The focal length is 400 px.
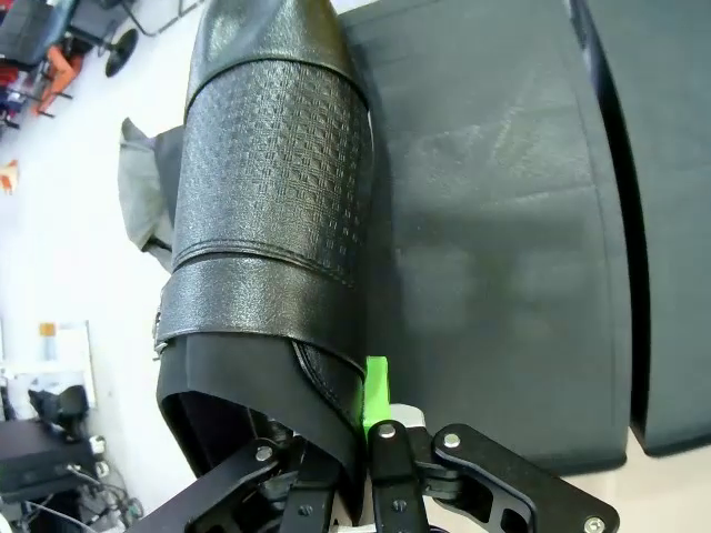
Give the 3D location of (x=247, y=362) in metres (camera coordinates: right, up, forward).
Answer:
(-0.029, -0.023, 0.101)

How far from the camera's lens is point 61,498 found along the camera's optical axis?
6.091ft

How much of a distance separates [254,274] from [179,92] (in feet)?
6.78

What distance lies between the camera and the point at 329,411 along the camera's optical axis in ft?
0.34

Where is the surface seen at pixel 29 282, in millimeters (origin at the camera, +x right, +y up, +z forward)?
(-2527, -72, 2364)

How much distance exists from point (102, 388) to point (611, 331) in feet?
7.71

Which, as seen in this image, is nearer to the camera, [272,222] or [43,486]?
[272,222]

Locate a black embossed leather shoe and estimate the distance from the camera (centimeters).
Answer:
[272,189], 12.7 centimeters

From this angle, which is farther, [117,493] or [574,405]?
[117,493]

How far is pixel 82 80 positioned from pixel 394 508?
3.37 metres

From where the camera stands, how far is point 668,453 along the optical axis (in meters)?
0.15

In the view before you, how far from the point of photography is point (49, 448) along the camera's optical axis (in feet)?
5.12

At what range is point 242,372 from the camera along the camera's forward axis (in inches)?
3.91

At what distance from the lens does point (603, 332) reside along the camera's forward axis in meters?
0.16

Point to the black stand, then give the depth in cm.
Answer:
[500, 255], 17.3 cm

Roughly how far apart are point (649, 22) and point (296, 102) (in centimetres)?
16.5

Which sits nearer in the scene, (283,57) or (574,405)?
(283,57)

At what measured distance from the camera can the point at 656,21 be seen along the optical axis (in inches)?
4.76

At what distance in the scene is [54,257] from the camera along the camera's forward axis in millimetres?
2163
